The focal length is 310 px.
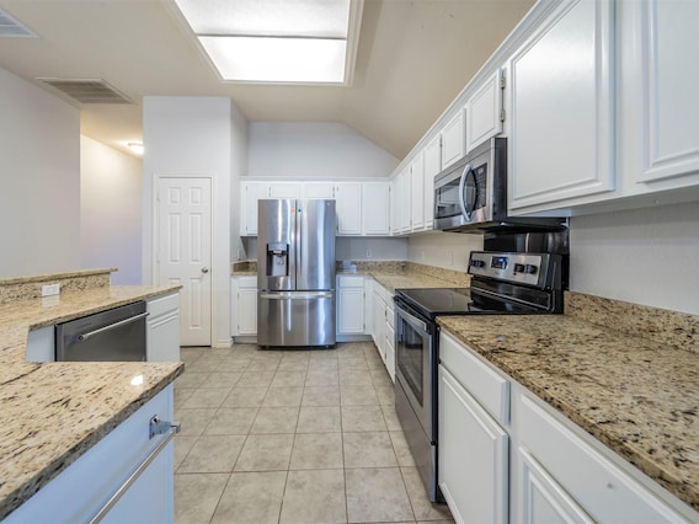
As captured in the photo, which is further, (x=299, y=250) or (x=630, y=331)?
(x=299, y=250)

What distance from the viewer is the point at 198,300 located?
372 centimetres

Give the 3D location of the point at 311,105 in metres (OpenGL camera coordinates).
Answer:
(-0.46, 1.93, -3.80)

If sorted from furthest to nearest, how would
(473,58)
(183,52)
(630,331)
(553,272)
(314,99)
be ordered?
(314,99) → (183,52) → (473,58) → (553,272) → (630,331)

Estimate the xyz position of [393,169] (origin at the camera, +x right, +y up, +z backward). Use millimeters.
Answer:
(628, 1347, -4496)

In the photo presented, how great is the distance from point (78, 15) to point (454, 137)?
303 cm

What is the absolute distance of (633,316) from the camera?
1133 mm

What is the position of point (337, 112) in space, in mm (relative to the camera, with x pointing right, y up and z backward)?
(-155, 1943, -4025)

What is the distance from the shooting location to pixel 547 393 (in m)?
0.71

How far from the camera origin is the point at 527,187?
1.30 meters

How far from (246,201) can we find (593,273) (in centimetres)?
365

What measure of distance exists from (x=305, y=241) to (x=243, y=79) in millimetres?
1741

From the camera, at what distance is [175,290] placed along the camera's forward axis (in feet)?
8.11

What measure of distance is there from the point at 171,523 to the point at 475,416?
1.01 m

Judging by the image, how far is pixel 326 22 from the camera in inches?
87.6

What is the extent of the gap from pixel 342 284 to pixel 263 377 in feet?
4.77

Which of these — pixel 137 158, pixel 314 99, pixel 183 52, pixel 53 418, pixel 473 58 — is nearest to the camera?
pixel 53 418

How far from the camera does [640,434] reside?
547 millimetres

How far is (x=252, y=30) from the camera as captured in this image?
231 cm

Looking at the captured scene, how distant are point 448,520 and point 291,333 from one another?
98.6 inches

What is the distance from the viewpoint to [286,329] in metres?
3.60

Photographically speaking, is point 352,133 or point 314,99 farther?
point 352,133

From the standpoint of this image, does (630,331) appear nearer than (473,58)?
Yes
